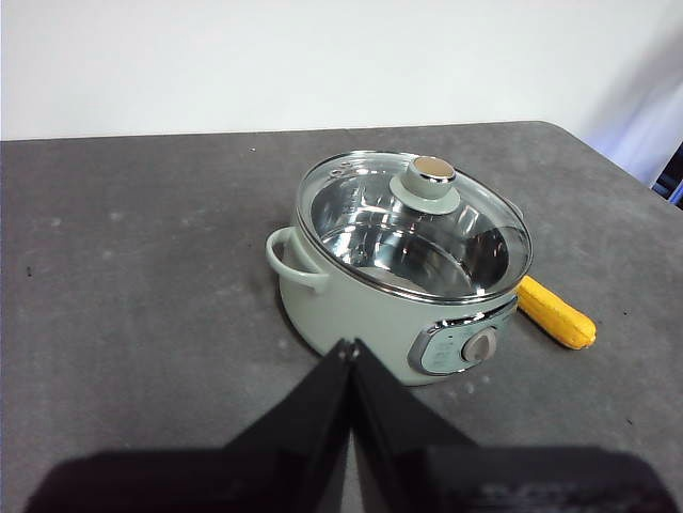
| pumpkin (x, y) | No pumpkin in view |
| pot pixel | (x=400, y=268) |
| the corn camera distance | 57.2 centimetres |
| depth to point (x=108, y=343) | 46.3 centimetres |
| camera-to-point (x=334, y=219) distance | 53.7 centimetres |
